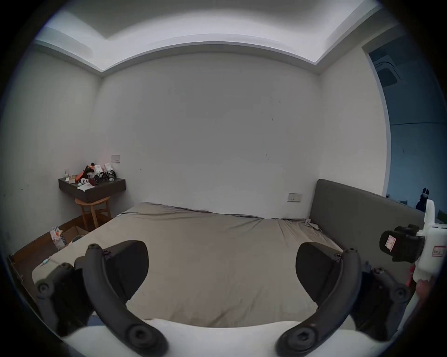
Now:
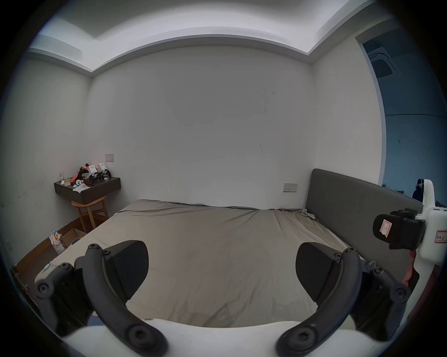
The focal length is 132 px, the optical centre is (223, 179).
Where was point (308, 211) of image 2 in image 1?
[311, 221]
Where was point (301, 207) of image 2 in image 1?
[305, 217]
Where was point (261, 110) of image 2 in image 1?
[268, 119]
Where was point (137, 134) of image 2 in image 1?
[144, 137]
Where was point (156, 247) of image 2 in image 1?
[158, 251]
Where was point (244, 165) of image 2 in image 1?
[249, 173]
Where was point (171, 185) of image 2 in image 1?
[176, 190]
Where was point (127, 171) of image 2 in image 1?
[132, 173]
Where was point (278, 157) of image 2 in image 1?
[283, 166]
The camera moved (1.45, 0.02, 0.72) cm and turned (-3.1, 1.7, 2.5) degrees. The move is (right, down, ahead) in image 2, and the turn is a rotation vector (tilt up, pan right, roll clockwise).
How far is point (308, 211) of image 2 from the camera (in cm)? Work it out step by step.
In image 1: (311, 221)
Lens distortion: too large to triangulate
Estimated depth ≈ 129.1 cm
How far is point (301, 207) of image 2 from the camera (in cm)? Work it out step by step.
In image 1: (305, 217)
Lens distortion: too large to triangulate
Estimated depth ≈ 141.3 cm
